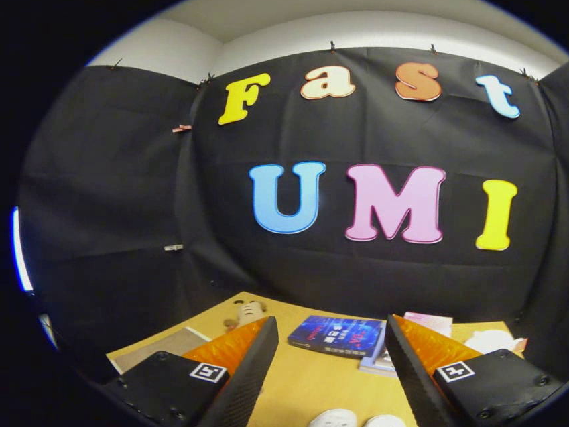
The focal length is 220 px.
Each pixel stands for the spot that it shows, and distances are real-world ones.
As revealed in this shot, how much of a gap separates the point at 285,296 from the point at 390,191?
720mm

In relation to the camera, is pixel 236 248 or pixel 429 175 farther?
pixel 236 248

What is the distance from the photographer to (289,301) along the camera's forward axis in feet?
3.203

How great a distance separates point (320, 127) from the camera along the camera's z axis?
867 mm

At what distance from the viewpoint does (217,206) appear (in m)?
1.149

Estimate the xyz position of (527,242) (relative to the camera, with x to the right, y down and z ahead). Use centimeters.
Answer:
(92.9, 10.7, 45.1)

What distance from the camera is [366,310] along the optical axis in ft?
2.564

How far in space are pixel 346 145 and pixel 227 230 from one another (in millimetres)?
735

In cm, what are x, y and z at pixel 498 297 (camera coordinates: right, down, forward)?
(84.3, 38.9, 50.1)

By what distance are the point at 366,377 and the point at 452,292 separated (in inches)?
20.86

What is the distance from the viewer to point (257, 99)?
103.4cm

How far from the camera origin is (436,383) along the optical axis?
0.147 ft

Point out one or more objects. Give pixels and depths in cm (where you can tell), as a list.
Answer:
- blue book (338,336): 52.5 cm
- flat grey-brown panel (161,347)
- wooden table (305,383): 38.8 cm
- small plush toy (248,312): 69.2 cm

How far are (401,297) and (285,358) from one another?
523 millimetres

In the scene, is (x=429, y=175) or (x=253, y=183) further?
(x=253, y=183)

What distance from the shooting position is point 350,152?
806mm

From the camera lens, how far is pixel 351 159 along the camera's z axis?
2.638 ft

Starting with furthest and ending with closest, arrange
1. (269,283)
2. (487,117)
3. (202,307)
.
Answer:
(202,307)
(269,283)
(487,117)
